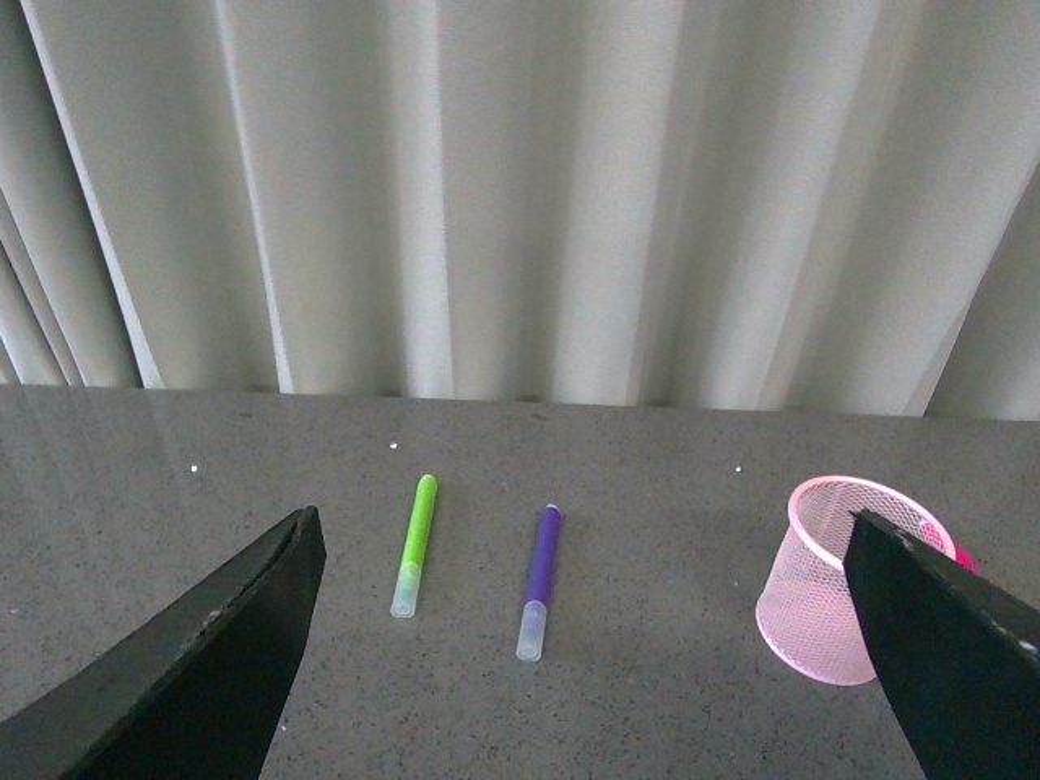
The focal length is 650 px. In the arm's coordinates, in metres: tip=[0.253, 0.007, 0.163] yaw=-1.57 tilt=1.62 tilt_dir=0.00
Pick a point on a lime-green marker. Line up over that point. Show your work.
Lime-green marker: pixel (413, 545)
Spot straight below the gripper: below the image
Gap right in the image ~ -0.076 m
Gap up in the image ~ 0.288 m
Image right, in the arm's axes = (cos(yaw), sin(yaw)) = (cos(-1.57), sin(-1.57)) = (0.001, -1.000)
Image up, in the arm's axes = (-sin(yaw), cos(yaw)) = (1.000, 0.001)
Move = gap right * image right + gap up * image up = -0.076 * (0.001, -1.000) + 0.288 * (1.000, 0.001) = (0.288, 0.076) m
Goal = tip + move = (0.253, 0.007) + (0.288, 0.076) = (0.541, 0.083) m
Distance to move = sqrt(0.288**2 + 0.076**2) = 0.298 m
Lined up to begin with (within 0.02 m)? 0.298 >= 0.02, so no
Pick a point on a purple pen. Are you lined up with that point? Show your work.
Purple pen: pixel (538, 580)
Spot straight below the gripper: below the image
Gap right in the image ~ 0.014 m
Gap up in the image ~ 0.262 m
Image right, in the arm's axes = (cos(yaw), sin(yaw)) = (cos(-1.57), sin(-1.57)) = (0.001, -1.000)
Image up, in the arm's axes = (-sin(yaw), cos(yaw)) = (1.000, 0.001)
Move = gap right * image right + gap up * image up = 0.014 * (0.001, -1.000) + 0.262 * (1.000, 0.001) = (0.262, -0.014) m
Goal = tip + move = (0.253, 0.007) + (0.262, -0.014) = (0.515, -0.007) m
Distance to move = sqrt(0.262**2 + (-0.014)**2) = 0.262 m
Lined up (within 0.02 m)? 0.262 >= 0.02, so no
